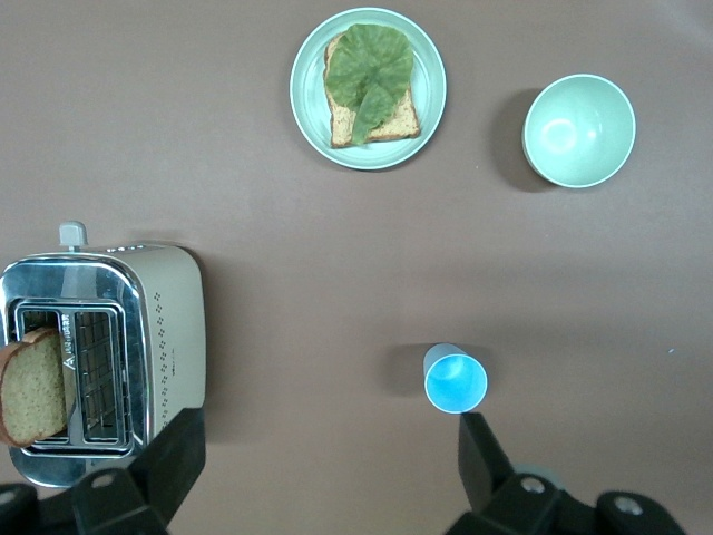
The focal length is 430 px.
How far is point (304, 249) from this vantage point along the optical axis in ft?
1.957

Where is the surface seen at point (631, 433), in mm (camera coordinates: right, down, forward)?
(396, 235, 625)

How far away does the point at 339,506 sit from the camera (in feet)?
2.116

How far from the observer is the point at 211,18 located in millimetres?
559

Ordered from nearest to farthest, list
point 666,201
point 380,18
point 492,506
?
point 492,506, point 380,18, point 666,201

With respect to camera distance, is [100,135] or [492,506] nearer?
[492,506]

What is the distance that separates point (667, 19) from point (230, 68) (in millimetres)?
571

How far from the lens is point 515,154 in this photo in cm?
57.7

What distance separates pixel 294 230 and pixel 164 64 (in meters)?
0.277

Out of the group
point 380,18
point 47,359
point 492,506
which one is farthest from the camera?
point 380,18

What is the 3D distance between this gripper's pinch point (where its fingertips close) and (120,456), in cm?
39.8

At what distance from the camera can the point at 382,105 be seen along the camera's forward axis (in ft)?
1.764

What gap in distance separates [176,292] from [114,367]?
105 millimetres

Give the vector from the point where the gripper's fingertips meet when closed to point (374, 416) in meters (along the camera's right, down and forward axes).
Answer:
(0.032, 0.147, 0.462)

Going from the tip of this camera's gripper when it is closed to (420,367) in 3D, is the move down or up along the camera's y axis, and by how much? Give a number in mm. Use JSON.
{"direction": "down", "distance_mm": 73}

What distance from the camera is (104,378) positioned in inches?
18.31

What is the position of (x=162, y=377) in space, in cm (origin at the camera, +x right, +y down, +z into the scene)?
(-21.5, 11.4, 46.7)

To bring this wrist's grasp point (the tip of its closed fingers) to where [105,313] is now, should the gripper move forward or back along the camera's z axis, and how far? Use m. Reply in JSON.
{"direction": "forward", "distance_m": 0.287}

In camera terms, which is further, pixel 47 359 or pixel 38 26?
pixel 38 26

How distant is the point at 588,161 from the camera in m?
0.556

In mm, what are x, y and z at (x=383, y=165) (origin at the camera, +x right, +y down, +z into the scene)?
(31, -139, 563)

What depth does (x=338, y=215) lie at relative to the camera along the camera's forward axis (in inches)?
23.23

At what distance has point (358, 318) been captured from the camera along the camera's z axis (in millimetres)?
608

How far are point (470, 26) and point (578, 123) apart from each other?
0.189m

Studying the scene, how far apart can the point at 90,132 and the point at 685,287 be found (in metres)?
0.845

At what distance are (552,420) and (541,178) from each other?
34.6 centimetres

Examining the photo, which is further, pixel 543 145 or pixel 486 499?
pixel 543 145
